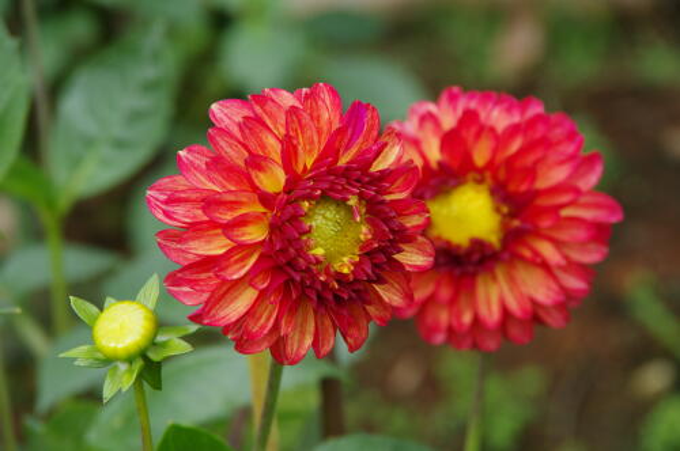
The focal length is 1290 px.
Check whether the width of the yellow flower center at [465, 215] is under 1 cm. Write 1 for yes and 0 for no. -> 0
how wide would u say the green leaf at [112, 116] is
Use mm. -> 47
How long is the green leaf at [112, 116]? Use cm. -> 8.8
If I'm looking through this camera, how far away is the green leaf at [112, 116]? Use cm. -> 55.8
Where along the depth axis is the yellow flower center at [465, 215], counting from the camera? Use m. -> 0.452
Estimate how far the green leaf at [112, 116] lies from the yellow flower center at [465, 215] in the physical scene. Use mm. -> 183
